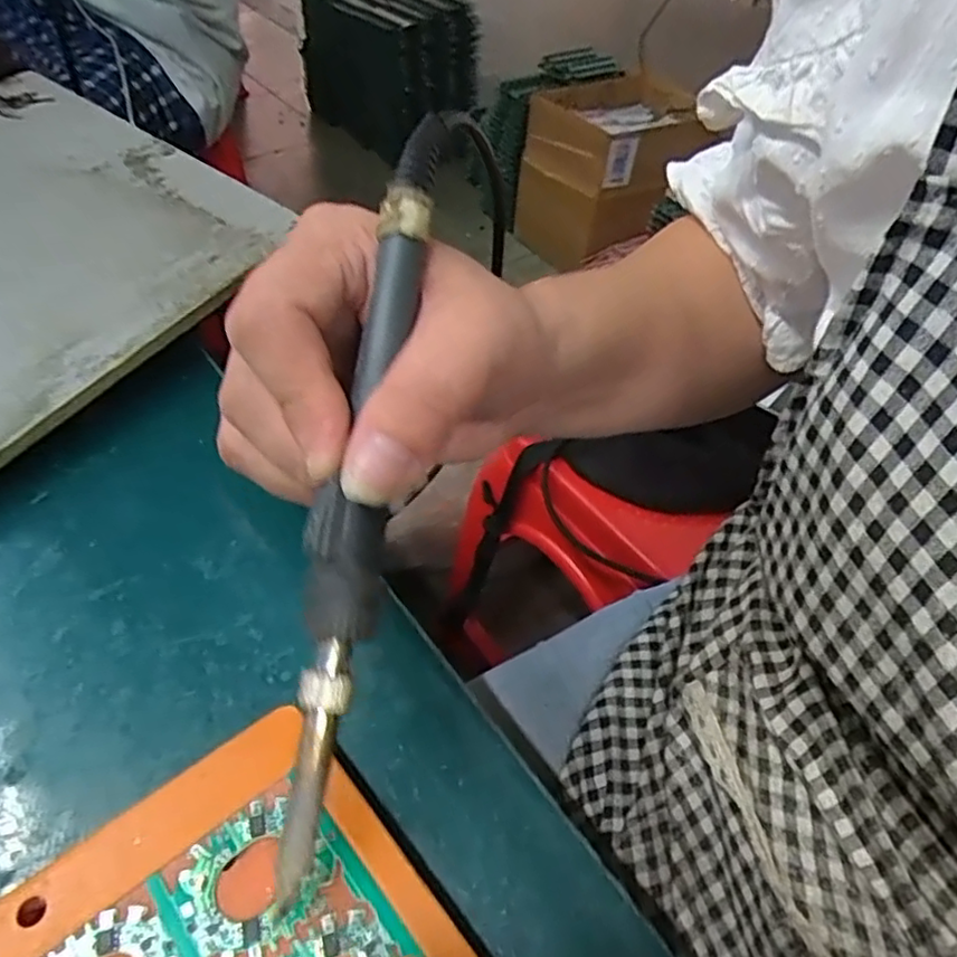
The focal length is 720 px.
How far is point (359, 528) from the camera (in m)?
0.17
